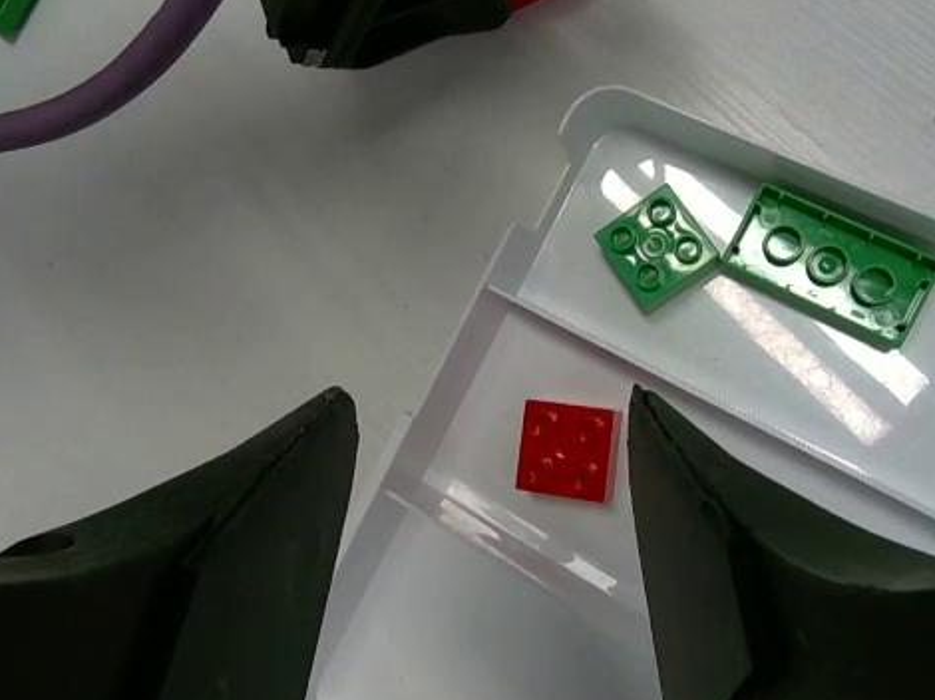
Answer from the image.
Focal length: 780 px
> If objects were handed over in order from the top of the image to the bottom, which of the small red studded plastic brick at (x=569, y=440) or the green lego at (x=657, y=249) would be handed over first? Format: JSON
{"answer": "the green lego"}
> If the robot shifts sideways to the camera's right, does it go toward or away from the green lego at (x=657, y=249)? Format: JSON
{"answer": "toward"}
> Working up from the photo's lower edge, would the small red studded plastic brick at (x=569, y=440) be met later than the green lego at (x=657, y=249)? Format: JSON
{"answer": "no"}
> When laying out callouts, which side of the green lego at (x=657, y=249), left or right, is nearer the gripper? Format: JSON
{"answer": "left"}
